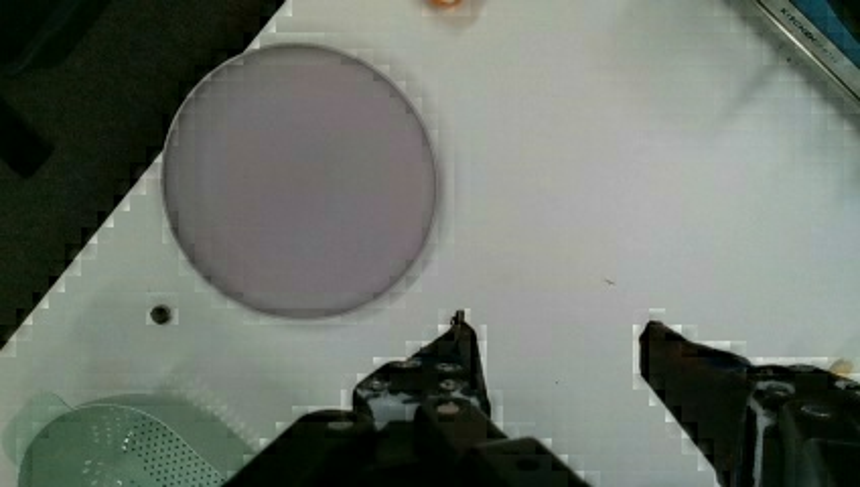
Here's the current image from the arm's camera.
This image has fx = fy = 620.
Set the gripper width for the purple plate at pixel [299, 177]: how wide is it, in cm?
Somewhere near 20.9 cm.
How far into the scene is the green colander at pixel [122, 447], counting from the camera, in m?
Maybe 0.465 m.
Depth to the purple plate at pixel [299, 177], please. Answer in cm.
48.7 cm from the camera.
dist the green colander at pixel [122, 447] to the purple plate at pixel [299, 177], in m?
Somewhere around 0.240 m.
